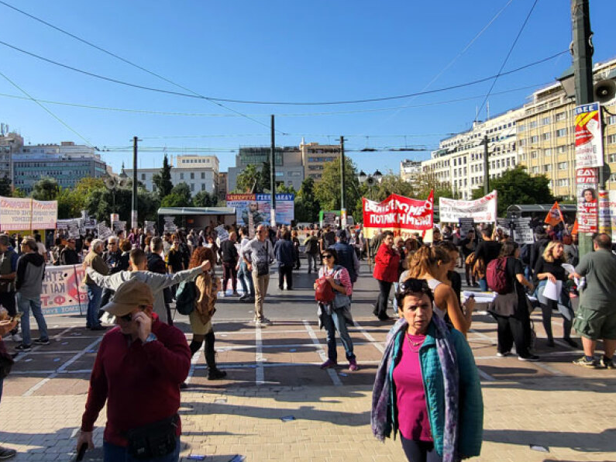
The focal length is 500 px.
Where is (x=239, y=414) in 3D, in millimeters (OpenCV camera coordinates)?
(-802, 2079, 5763)

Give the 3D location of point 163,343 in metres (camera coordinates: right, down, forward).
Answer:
(-0.88, 0.68, 3.00)

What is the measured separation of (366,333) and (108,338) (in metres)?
7.31

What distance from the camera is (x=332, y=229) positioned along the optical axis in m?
22.0

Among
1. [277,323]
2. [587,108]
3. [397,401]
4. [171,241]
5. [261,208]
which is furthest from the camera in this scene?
[261,208]

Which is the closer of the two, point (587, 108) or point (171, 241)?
point (587, 108)

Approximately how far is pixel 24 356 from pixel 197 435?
4684mm

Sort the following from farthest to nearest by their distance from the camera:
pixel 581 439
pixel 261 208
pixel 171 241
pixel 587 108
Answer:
pixel 261 208 → pixel 171 241 → pixel 587 108 → pixel 581 439

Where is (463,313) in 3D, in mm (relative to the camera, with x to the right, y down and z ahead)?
(1454, 778, 4994)

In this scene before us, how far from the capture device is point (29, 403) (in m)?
6.04

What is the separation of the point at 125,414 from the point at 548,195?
80.4 metres

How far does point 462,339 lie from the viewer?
11.1 ft

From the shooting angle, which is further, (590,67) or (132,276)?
(590,67)

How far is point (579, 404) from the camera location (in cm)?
621

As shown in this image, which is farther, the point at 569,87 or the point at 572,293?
the point at 572,293

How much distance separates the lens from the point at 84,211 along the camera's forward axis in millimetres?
25412

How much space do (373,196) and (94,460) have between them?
179ft

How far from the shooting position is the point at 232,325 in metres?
10.6

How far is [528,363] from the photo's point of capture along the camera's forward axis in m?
7.94

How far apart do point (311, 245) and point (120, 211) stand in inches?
1820

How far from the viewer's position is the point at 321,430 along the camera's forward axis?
17.3 ft

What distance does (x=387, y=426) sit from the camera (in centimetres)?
347

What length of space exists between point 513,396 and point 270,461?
336cm
